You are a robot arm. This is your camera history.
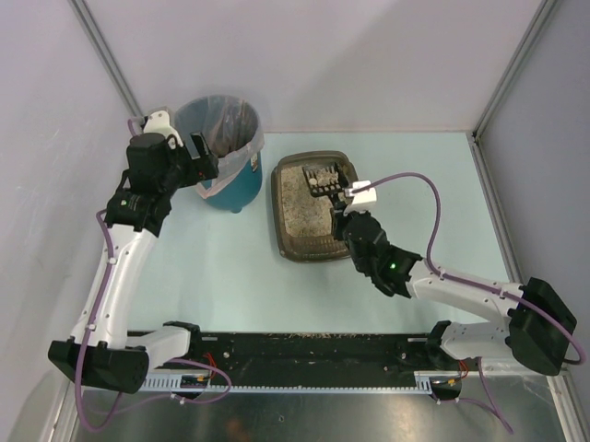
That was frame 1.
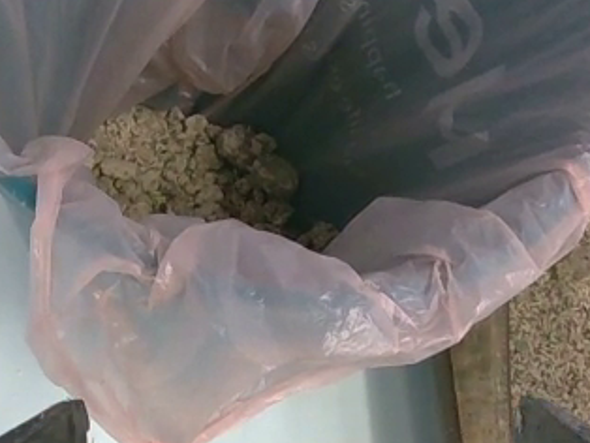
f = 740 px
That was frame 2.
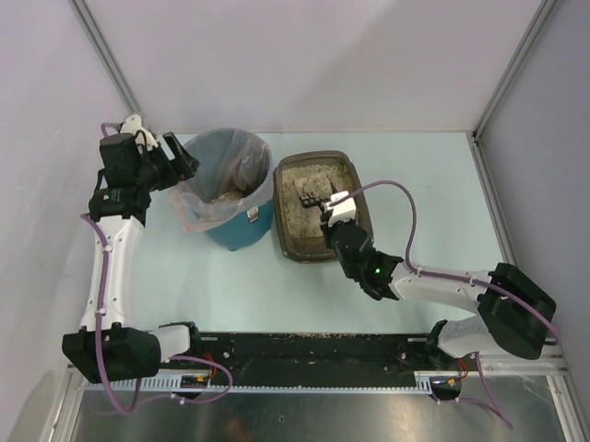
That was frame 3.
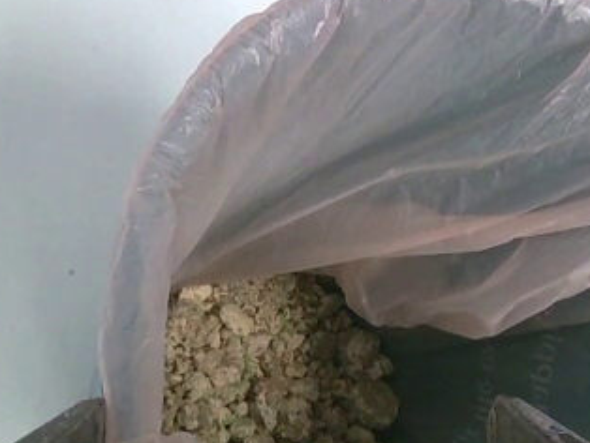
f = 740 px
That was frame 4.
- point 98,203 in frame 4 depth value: 43.6cm
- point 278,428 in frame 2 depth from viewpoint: 45.4cm
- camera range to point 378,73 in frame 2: 39.6cm
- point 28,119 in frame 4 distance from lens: 43.4cm
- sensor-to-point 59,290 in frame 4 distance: 41.3cm
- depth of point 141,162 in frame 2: 45.6cm
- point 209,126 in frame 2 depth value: 48.9cm
